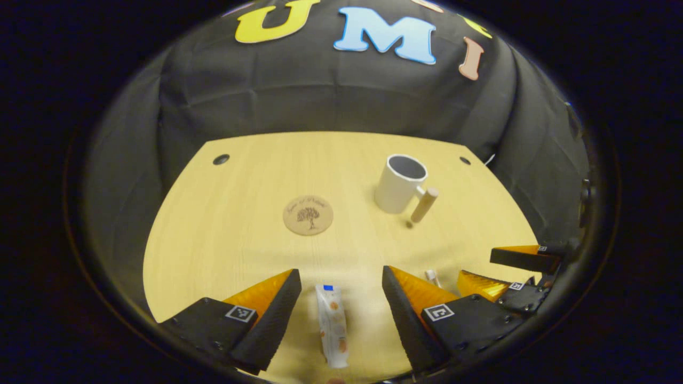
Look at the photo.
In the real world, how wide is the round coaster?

3.7 inches.

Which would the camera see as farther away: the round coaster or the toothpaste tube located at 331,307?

The round coaster.

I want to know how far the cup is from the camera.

10.8 inches.

